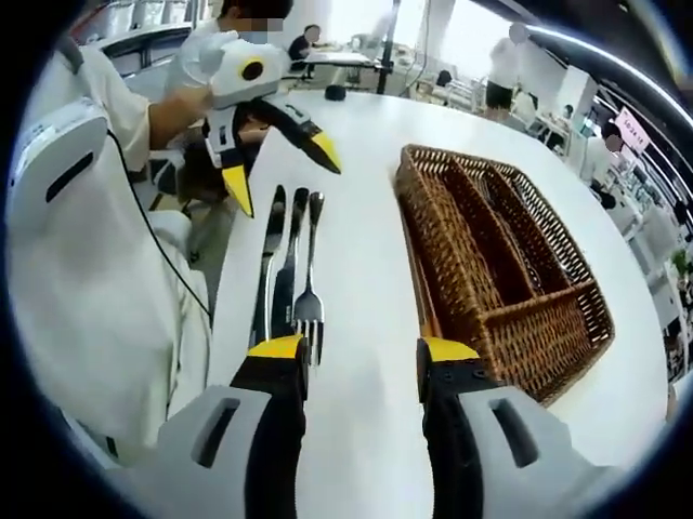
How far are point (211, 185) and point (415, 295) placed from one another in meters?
0.80

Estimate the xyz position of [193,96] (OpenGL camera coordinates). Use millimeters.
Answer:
(-192, 168, -174)

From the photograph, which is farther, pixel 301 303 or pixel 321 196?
pixel 321 196

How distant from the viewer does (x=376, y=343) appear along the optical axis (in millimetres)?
176

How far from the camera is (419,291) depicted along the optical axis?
0.696 ft

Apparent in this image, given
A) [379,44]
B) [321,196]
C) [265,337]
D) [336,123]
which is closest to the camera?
[265,337]

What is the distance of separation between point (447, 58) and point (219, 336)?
3840 mm

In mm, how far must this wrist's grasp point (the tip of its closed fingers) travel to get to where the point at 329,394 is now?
71

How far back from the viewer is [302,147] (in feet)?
0.76

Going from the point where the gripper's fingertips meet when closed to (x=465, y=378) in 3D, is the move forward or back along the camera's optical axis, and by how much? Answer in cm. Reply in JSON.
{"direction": "back", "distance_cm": 5.9}

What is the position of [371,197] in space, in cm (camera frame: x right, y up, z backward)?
(1.8, 5.7, -29.6)

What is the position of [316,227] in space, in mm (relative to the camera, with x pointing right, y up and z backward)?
(-45, 15, -249)

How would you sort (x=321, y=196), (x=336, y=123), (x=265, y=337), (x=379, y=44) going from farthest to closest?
(x=379, y=44) → (x=336, y=123) → (x=321, y=196) → (x=265, y=337)

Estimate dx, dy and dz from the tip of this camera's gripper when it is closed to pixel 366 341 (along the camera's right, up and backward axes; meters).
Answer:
(-0.004, -0.027, -0.049)

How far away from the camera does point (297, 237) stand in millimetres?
236

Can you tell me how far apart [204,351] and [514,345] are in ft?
1.34

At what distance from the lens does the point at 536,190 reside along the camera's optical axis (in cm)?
30.7

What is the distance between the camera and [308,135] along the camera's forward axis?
0.22 metres

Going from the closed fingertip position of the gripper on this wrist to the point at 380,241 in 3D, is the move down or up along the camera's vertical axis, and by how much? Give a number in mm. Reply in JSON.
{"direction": "up", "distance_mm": 55}

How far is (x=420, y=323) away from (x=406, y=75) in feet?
7.38

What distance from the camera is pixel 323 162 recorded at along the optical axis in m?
0.23

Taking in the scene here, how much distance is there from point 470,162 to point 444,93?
2.59 meters

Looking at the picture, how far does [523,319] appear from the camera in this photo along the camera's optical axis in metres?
0.19

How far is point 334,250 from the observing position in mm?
233

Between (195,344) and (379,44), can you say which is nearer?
(195,344)

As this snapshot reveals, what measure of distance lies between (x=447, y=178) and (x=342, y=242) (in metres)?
0.20

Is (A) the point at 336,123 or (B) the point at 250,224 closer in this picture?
(B) the point at 250,224
